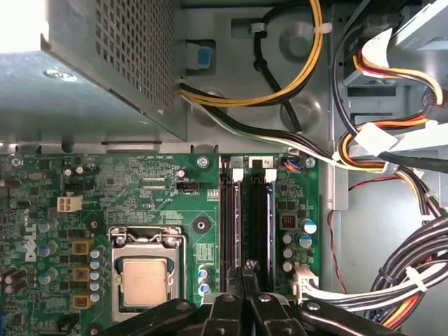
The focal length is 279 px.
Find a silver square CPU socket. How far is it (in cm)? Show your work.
Position in the image: (145, 281)
Edges: (121, 282), (167, 282)
Apparent size = 167 − 121 = 46 px
Real size ≈ 3.0 cm
Distance = focal length × real size ÷ apparent size = 279 × 3.0 ÷ 46 = 18.2 cm
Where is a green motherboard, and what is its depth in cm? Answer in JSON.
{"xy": [176, 211], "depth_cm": 19.1}
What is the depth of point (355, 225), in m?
0.200
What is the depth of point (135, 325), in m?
0.086
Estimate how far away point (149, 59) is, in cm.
11.6
